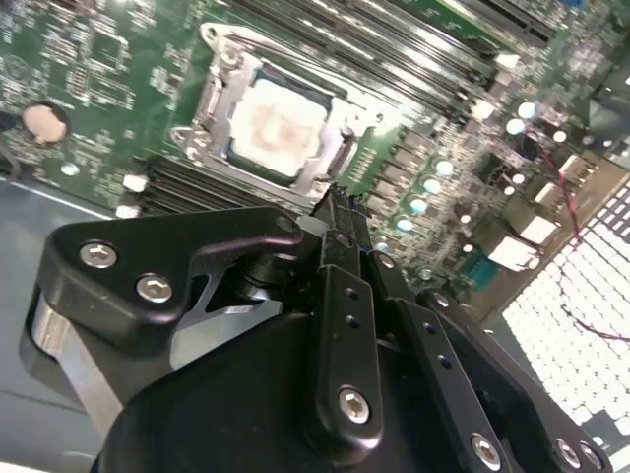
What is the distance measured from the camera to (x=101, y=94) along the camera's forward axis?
20.2 cm

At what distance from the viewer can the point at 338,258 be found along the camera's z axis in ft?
0.36

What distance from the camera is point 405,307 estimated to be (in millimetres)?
98

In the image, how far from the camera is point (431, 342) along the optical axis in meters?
0.09

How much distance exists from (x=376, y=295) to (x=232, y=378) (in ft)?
0.18

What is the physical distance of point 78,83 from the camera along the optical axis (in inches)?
7.84

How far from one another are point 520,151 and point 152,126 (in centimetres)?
20.4

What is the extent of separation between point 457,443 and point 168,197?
8.13 inches

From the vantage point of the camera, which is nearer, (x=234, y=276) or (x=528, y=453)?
(x=528, y=453)

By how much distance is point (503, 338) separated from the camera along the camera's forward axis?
22.6 centimetres

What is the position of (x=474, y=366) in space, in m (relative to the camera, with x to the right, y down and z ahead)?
(0.042, 0.034, 0.100)

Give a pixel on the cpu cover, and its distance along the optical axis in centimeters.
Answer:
(218, 98), 19.8 centimeters

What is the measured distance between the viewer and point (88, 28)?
186mm

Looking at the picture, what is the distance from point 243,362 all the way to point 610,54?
0.23 m

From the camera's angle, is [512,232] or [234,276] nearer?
[234,276]

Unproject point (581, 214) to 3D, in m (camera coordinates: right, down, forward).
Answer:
(0.143, -0.011, 0.206)

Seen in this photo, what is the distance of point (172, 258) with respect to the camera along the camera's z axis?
7.8 cm

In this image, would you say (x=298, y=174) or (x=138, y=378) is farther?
(x=298, y=174)
